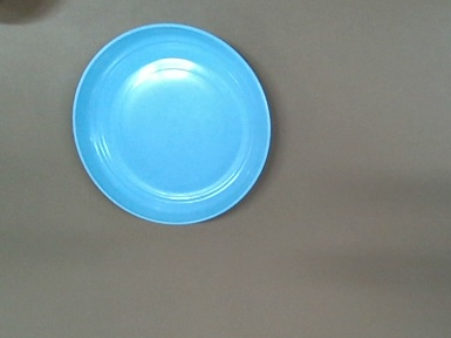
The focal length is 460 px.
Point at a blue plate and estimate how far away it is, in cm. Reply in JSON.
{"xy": [172, 122], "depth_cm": 47.3}
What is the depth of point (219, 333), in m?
0.538
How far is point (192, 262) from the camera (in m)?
0.516
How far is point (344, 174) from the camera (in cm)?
48.4
